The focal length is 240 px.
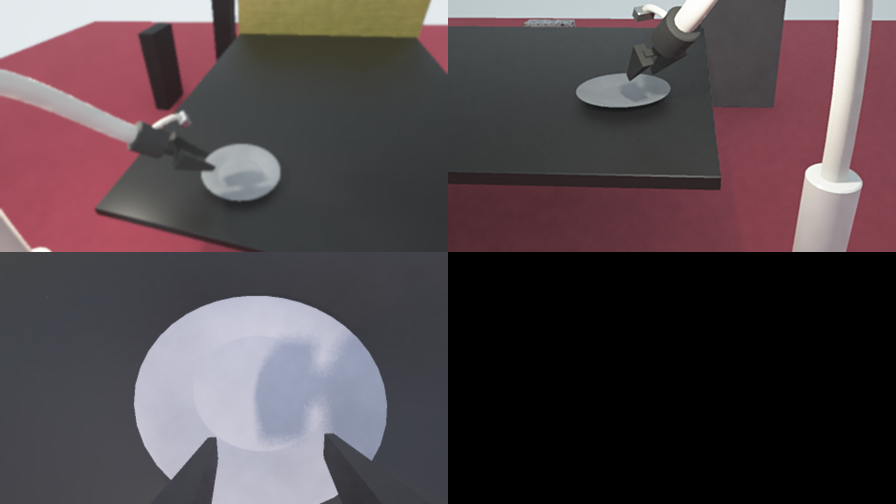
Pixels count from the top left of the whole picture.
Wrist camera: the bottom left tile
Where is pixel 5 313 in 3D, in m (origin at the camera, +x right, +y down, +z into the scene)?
(-0.271, -0.082, 0.344)

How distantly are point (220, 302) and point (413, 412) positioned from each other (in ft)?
0.80

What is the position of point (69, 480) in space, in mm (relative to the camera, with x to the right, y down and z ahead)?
(-127, 86, 223)

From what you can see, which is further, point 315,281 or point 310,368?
point 315,281

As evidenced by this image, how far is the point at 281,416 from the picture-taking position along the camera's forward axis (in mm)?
234

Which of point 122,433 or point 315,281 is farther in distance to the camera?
point 315,281

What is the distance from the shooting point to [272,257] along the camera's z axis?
385 mm

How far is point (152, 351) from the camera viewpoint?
10.51 inches

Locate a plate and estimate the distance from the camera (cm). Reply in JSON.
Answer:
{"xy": [259, 400], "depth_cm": 24.5}

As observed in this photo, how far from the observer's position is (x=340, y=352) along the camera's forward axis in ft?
0.85

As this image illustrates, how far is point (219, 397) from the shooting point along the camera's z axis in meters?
0.25

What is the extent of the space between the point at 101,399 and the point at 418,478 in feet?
1.01

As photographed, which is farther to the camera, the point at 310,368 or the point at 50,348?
the point at 50,348

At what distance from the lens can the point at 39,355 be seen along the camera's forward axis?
0.30 meters

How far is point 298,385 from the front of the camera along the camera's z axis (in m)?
0.25

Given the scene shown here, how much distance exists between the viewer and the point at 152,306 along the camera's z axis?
0.34 meters

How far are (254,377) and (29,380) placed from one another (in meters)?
0.24

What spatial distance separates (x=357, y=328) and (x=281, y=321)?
9.9 centimetres
